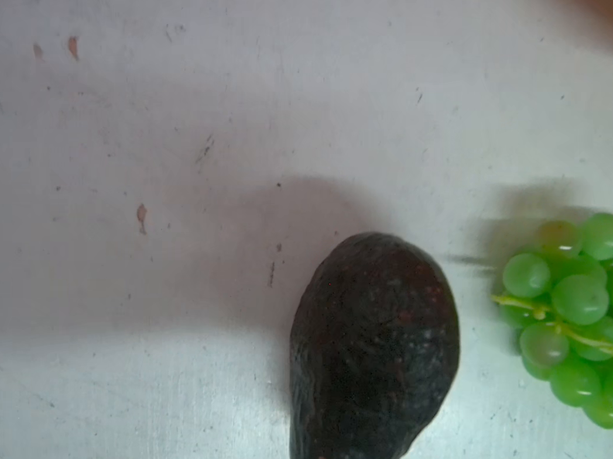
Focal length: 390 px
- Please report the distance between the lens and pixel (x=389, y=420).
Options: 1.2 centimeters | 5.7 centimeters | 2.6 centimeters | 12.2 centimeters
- 12.2 centimeters
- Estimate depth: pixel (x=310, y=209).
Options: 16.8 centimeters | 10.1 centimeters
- 16.8 centimeters
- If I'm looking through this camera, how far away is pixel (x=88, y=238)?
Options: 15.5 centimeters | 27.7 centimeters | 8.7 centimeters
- 15.5 centimeters
